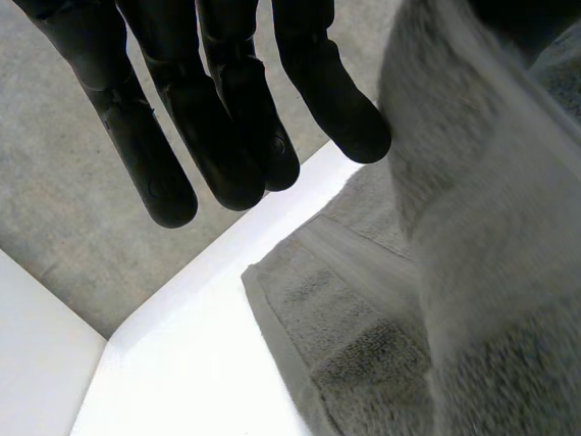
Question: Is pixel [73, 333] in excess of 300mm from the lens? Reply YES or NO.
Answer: YES

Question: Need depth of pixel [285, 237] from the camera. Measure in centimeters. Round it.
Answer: Roughly 44cm.

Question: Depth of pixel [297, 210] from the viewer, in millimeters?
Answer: Pixel [297, 210] sits about 489mm away.

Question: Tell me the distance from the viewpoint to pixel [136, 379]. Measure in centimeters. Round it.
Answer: 41cm.

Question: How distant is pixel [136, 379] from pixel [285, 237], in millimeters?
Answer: About 212mm apart.

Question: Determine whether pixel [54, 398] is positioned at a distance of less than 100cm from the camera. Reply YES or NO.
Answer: YES

